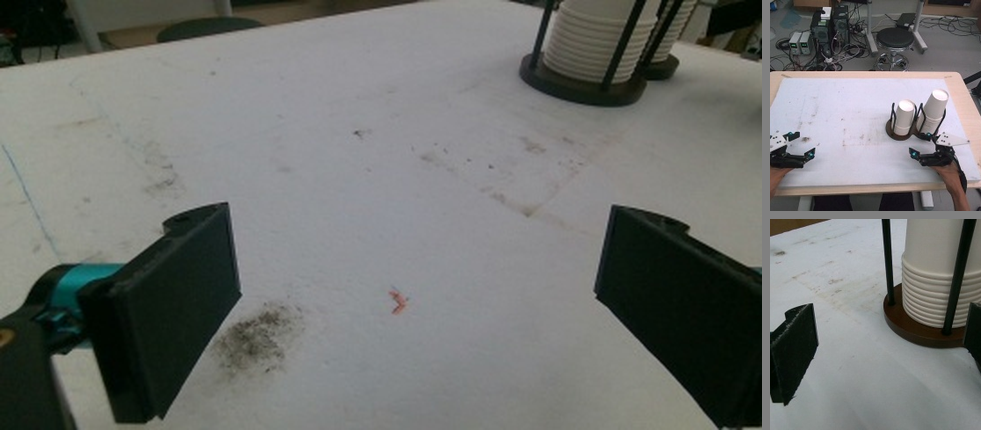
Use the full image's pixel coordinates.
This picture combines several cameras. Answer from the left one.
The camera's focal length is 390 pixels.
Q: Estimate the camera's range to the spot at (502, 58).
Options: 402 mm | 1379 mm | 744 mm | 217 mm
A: 402 mm
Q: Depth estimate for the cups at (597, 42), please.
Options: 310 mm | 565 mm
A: 310 mm
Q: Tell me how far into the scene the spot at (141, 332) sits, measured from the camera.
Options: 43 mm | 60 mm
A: 60 mm
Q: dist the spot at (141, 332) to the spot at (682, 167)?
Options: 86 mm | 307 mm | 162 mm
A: 307 mm
